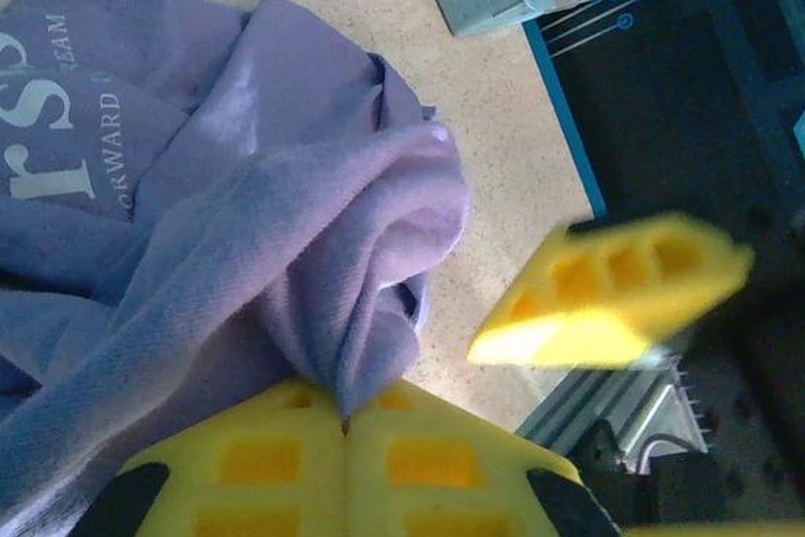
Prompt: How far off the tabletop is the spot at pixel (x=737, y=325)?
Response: around 23.3 cm

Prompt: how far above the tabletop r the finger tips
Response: around 20.6 cm

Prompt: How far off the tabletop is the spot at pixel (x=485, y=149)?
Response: around 0.0 cm

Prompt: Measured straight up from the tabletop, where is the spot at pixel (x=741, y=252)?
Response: around 24.4 cm

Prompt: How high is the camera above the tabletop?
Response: around 28.0 cm

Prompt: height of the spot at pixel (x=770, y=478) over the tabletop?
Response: around 22.9 cm

